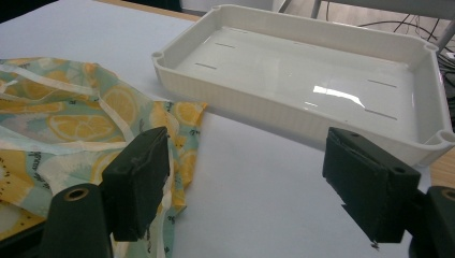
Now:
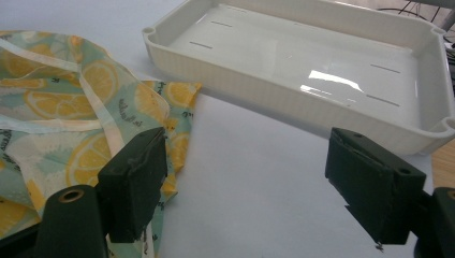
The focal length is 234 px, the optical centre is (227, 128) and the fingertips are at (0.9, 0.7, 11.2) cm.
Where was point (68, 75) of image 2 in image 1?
[81, 96]
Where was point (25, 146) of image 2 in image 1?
[52, 166]
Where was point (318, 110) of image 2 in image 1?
[318, 125]
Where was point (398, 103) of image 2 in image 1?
[396, 117]
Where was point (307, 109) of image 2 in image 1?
[308, 124]
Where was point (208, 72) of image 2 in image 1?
[213, 92]
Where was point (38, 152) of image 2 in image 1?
[64, 170]
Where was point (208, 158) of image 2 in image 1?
[215, 173]
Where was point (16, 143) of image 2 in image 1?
[45, 163]
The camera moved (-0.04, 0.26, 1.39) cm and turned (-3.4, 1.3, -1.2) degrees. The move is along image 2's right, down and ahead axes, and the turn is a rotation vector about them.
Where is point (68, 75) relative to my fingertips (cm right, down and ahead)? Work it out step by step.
Same point in image 1: (81, 96)
Lens distortion: small
Without the rotation = (81, 96) rotated by (3.4, -1.3, 1.2) degrees = (73, 78)
Parallax in x = 73 - 68 = 5 px, too small to triangulate
Depth by eye ~ 21.3 cm
Right of the camera = (x - centre x) * depth / focal length = (68 - 227) * 21.3 / 234 = -14.5 cm
Down from the camera = (y - centre y) * depth / focal length = (75 - 128) * 21.3 / 234 = -4.8 cm
Offset = (right, down, depth) - fingertips = (-14.5, -4.8, 21.3) - (0.9, 0.7, 11.2) = (-15.4, -5.5, 10.1) cm
If I closed now, would that point be between the fingertips? no
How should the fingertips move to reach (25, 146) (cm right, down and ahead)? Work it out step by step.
Same point in image 1: (52, 166)
Lens distortion: small
Without the rotation = (52, 166) rotated by (3.4, -1.3, 1.2) degrees = (44, 149)
Parallax in x = 44 - 25 = 19 px
Pixels from centre = 44 - 227 = -183 px
Depth = (focal length * move right - pixels from centre * move ahead) / parallax = (234 * (-0.04) - (-183) * 1.39) / 19 = (-9.36 - (-254.37)) / 19 = 245.01 / 19 = 12.9 cm
Right of the camera ~ -11.3 cm
Down from the camera ~ 1.0 cm
Offset = (right, down, depth) - fingertips = (-11.3, 1.0, 12.9) - (0.9, 0.7, 11.2) = (-12.2, 0.3, 1.7) cm
If I closed now, would that point be between the fingertips? no
